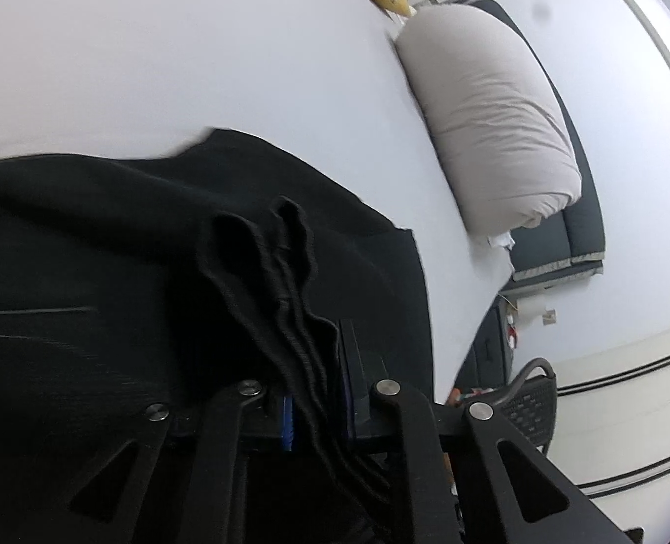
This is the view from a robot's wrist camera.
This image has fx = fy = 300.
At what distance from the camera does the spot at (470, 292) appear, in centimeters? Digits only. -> 62.5
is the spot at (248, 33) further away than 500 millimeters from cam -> Nope
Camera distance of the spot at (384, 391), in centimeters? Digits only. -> 7.9
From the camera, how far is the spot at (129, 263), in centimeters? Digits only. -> 11.6
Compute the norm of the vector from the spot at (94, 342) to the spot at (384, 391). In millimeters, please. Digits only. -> 113
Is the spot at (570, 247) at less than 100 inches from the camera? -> Yep
